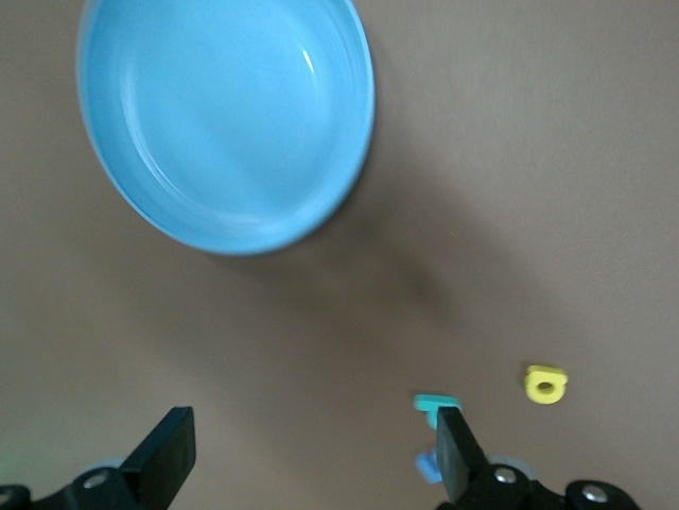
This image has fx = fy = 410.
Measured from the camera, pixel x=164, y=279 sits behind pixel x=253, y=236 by 48 mm.
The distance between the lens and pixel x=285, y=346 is 323 mm.
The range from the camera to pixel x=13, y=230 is 343 mm.
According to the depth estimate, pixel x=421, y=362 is 304 mm from the camera.
